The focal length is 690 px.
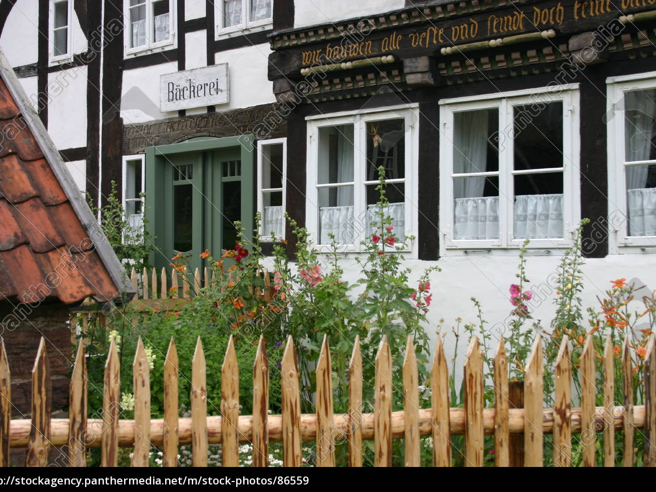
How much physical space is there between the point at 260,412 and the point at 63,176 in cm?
129

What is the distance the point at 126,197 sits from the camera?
9963 millimetres

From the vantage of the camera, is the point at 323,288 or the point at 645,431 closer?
the point at 645,431

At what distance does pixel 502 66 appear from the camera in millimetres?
6582

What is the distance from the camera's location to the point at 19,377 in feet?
9.18

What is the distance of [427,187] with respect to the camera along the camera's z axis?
697 cm

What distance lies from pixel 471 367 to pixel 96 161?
8.78m

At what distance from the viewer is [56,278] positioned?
8.46ft

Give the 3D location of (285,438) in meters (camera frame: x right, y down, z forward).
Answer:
(-0.16, 0.71, 2.55)

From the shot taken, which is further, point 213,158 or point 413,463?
point 213,158

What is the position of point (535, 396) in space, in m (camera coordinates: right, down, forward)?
(0.81, 0.59, 2.69)

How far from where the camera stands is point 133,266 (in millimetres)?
9136

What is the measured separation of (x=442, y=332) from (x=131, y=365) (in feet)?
11.0

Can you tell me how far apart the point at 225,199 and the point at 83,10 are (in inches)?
156

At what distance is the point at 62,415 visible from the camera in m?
3.06

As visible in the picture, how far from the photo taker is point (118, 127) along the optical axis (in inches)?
395

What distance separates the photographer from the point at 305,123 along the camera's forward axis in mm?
7823

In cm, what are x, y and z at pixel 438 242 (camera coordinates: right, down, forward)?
(110, -3, 685)

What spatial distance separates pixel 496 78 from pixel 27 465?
5.54 meters

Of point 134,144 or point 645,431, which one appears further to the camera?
point 134,144

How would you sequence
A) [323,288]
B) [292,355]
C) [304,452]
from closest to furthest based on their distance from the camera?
[292,355] → [304,452] → [323,288]

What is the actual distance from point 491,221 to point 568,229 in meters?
0.75

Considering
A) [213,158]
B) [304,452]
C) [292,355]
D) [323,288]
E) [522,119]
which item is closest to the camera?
[292,355]
